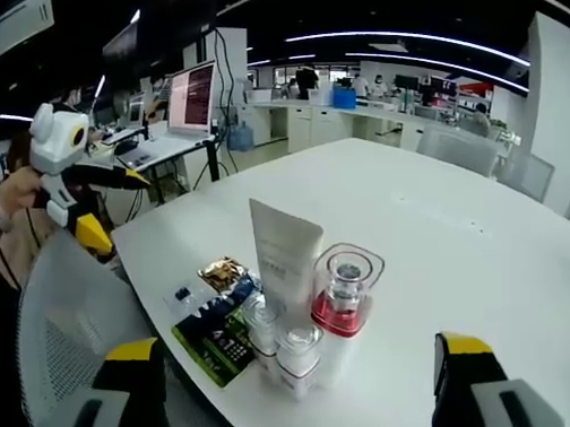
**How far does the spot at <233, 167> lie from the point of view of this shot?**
294.8 centimeters

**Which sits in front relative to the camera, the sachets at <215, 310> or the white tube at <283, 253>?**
The white tube

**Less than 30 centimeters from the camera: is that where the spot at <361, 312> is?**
Yes

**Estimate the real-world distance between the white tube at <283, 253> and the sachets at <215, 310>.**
19.7 centimeters

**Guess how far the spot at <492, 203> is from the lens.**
55.1 centimeters

